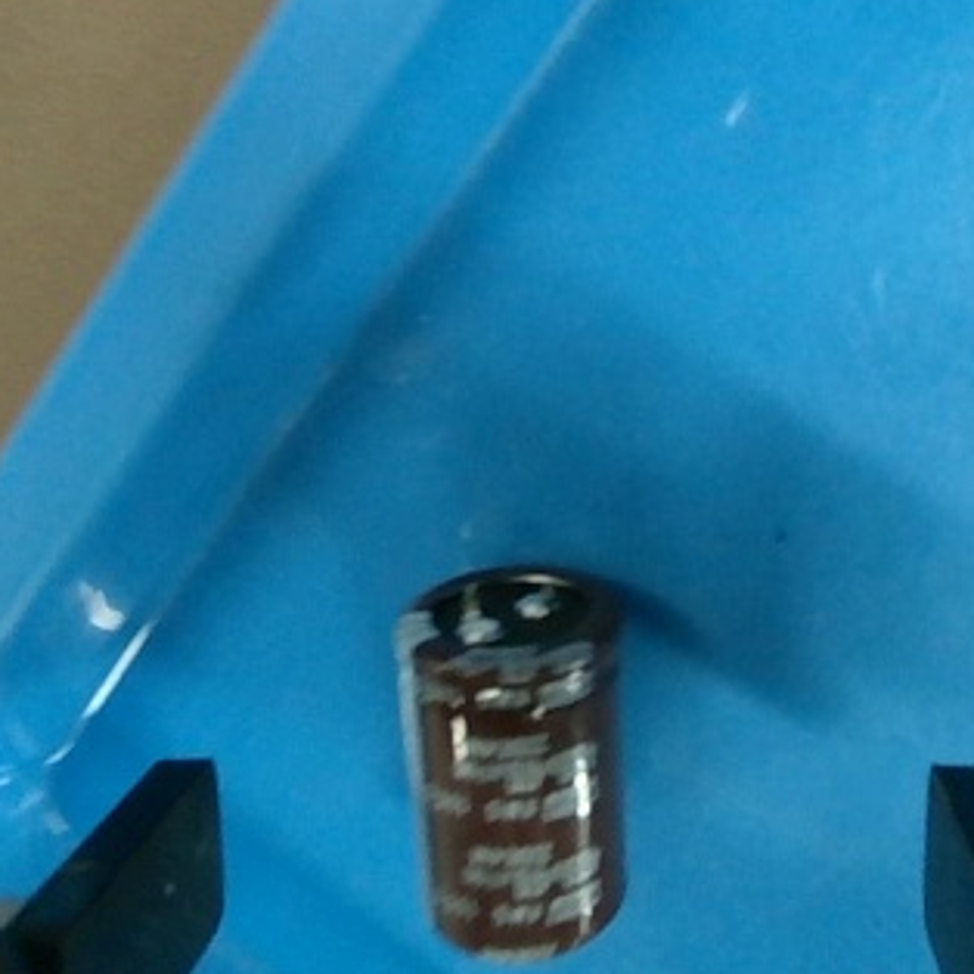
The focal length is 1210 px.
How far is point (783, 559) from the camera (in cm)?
17.1
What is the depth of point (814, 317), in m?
0.160
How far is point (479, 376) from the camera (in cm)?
16.8
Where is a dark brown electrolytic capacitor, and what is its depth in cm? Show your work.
Position in the image: (522, 777)
Endpoints: (509, 568), (514, 959)
Apparent span = sqrt((514 - 509)**2 + (959 - 568)**2) = 391 px
True span ~ 5.1 cm
Depth = focal length * true span / apparent span = 1210 * 5.1 / 391 = 15.8 cm
